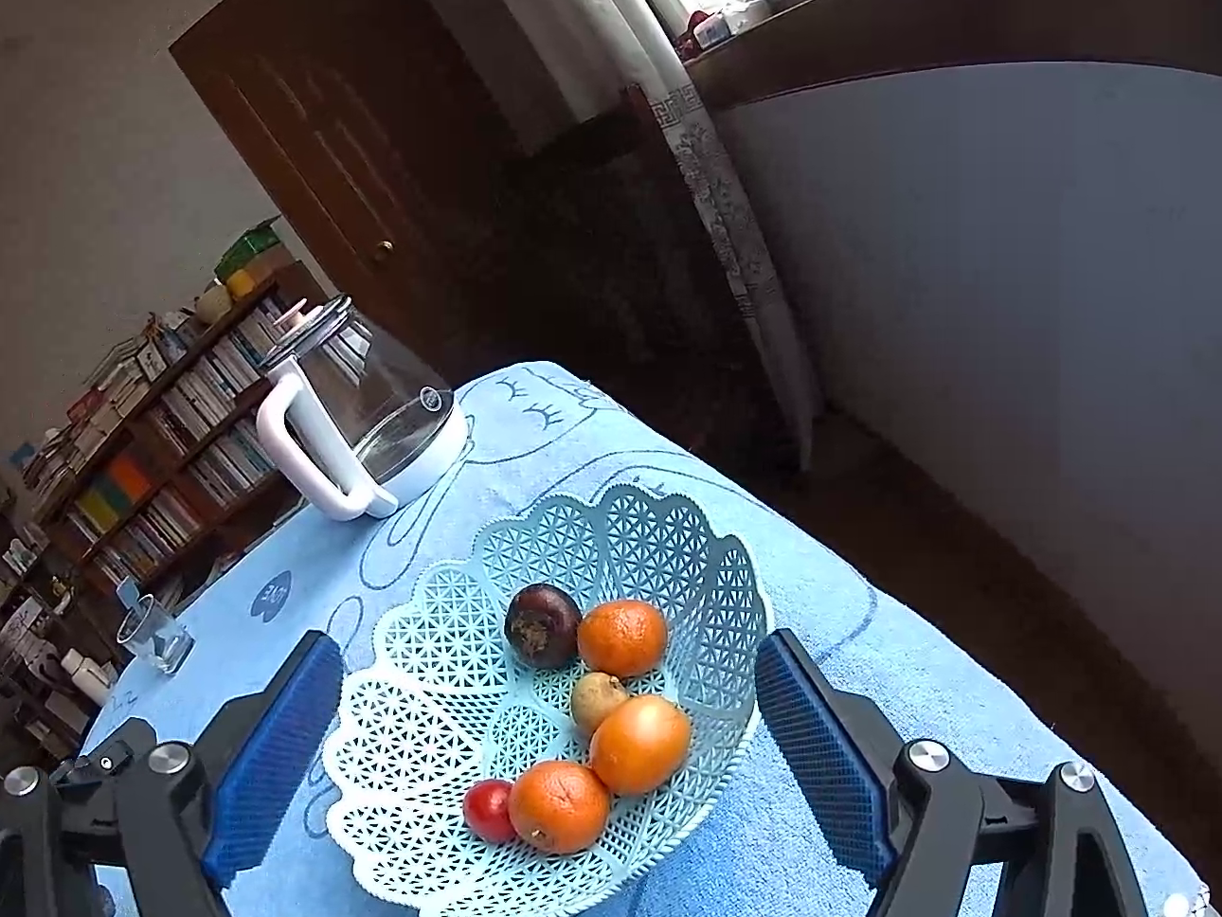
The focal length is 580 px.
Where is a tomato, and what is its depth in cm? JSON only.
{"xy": [489, 820], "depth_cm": 21.0}
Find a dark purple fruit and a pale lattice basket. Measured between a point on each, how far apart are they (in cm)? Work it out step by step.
Dark purple fruit: at (541, 623), depth ≈ 27.7 cm
Pale lattice basket: at (446, 710), depth ≈ 28.6 cm
Gap in the image plane ≈ 7.1 cm
Depth gap = 28.6 - 27.7 = 0.9 cm
Distance = √(gap in the image plane² + depth gap²) = √(7.1² + 0.9²) = 7.2 cm
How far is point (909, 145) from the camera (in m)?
0.487
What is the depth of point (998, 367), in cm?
56.2
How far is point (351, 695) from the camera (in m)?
0.272
